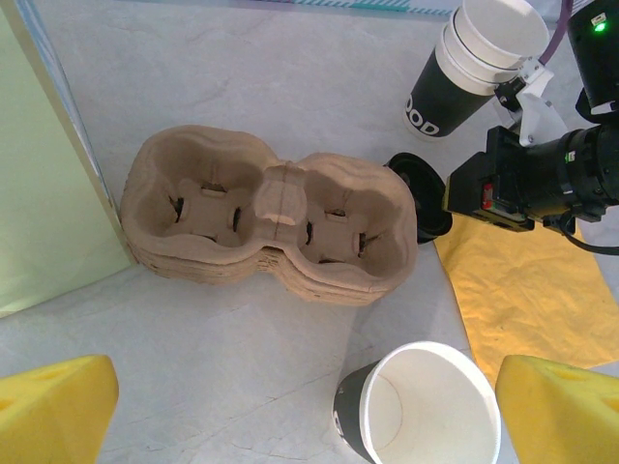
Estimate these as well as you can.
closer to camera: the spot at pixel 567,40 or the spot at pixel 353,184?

the spot at pixel 353,184

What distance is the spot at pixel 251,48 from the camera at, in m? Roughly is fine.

0.45 m

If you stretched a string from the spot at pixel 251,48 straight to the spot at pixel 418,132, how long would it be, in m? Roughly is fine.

0.22 m

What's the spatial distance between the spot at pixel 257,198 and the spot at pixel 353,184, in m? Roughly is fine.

0.08 m

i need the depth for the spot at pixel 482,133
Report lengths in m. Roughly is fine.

0.48 m

